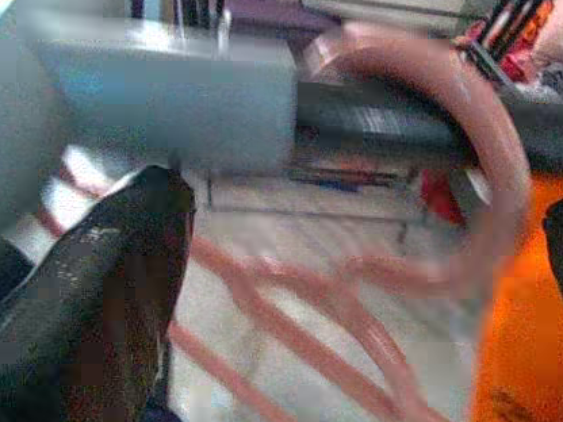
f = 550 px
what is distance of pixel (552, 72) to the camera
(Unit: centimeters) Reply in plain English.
Roughly 92.7cm.

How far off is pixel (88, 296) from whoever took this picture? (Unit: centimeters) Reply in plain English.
Estimated at 6.4cm.

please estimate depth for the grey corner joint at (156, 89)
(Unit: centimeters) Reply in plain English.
Estimated at 8.2cm.

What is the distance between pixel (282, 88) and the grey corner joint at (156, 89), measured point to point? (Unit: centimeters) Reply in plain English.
About 1.9cm apart.

